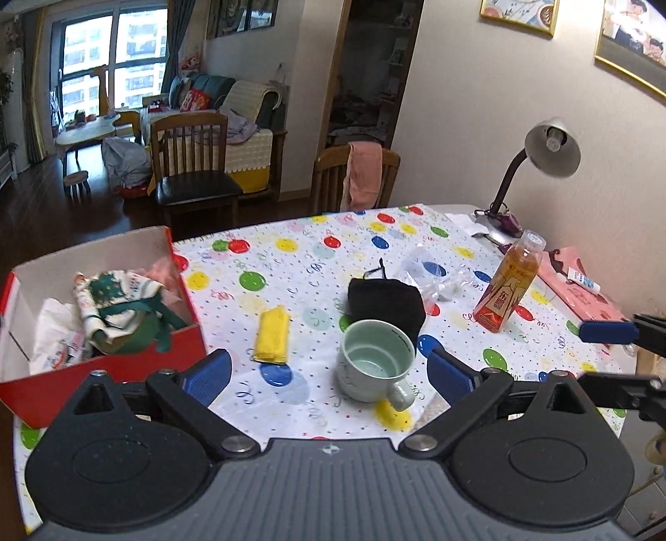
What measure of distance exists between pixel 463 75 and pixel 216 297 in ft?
3.614

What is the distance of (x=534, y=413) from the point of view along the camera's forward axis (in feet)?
0.193

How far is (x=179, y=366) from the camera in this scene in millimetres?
303

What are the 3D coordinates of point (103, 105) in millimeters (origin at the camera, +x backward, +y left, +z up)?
(-2866, 3022, 2320)

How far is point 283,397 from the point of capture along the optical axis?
35.4 centimetres

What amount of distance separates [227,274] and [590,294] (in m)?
0.927

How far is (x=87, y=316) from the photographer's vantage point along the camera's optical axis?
0.248m

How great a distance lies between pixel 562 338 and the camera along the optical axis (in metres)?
0.509

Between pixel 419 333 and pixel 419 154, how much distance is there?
952 millimetres

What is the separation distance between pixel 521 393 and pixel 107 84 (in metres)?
4.921

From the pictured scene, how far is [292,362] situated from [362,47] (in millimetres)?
4371

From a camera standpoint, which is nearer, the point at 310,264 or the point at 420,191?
the point at 310,264

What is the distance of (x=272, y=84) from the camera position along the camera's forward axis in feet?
6.434

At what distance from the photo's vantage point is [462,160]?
1.024 m

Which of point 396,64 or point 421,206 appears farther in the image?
point 396,64

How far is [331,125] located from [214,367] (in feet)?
11.581

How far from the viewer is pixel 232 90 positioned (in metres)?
2.083

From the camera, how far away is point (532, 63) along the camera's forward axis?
65.8 cm

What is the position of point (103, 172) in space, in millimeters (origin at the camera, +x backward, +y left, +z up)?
(-2450, 2322, 1091)

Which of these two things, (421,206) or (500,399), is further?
(421,206)

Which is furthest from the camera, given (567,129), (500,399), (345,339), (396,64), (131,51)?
(131,51)

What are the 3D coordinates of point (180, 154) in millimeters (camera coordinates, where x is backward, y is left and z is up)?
(-1527, 847, 704)

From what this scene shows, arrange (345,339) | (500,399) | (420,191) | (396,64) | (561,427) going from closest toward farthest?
(561,427), (500,399), (345,339), (420,191), (396,64)
